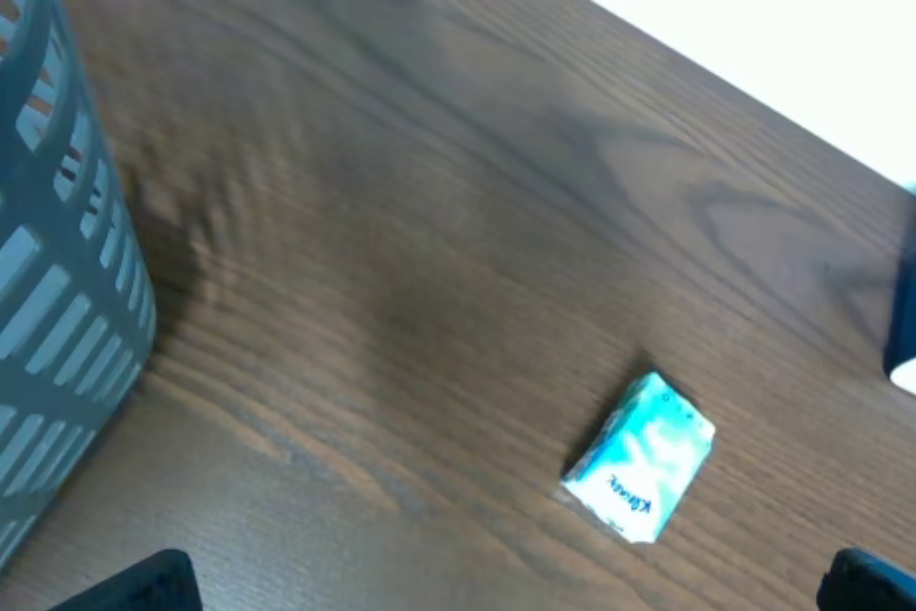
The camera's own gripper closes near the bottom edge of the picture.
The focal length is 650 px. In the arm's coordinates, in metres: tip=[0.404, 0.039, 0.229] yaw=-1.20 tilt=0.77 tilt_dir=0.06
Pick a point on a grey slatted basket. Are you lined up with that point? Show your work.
Grey slatted basket: pixel (6, 281)
Where the gripper would land, going straight down: (361, 550)
Error right in the image ≈ -0.116 m
Error up in the image ≈ 0.076 m
Image right, in the arm's axes = (cos(yaw), sin(yaw)) = (cos(-1.20), sin(-1.20)) = (0.362, -0.932)
Image up, in the arm's axes = (-sin(yaw), cos(yaw)) = (0.932, 0.362)
Move = error right · image right + error up · image up = -0.116 · (0.362, -0.932) + 0.076 · (0.932, 0.362) = (0.029, 0.136) m
Goal = tip + move = (0.404, 0.039) + (0.029, 0.136) = (0.433, 0.175) m
Length of the move = √(0.029² + 0.136²) = 0.139 m
Lined up (within 0.02 m)? 0.139 ≥ 0.02, so no
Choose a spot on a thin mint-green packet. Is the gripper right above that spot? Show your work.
Thin mint-green packet: pixel (634, 470)
Where the gripper would land, going straight down: (361, 550)
Error right in the image ≈ 0.131 m
Error up in the image ≈ 0.040 m
Image right, in the arm's axes = (cos(yaw), sin(yaw)) = (cos(-1.20), sin(-1.20)) = (0.362, -0.932)
Image up, in the arm's axes = (-sin(yaw), cos(yaw)) = (0.932, 0.362)
Move = error right · image right + error up · image up = 0.131 · (0.362, -0.932) + 0.040 · (0.932, 0.362) = (0.085, -0.108) m
Goal = tip + move = (0.404, 0.039) + (0.085, -0.108) = (0.489, -0.069) m
Length of the move = √(0.085² + (-0.108)²) = 0.137 m
Lined up (within 0.02 m)? 0.137 ≥ 0.02, so no
